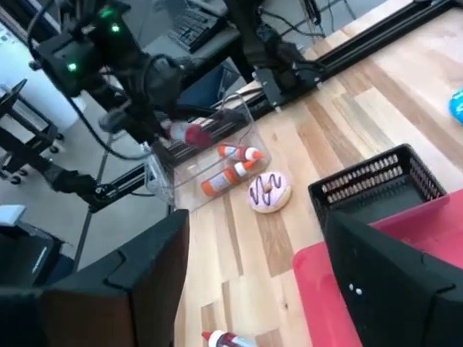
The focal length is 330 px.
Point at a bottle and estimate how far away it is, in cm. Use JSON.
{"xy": [229, 177], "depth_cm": 66.6}
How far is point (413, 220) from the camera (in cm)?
39.5
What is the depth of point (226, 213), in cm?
64.6
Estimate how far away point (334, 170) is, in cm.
57.3
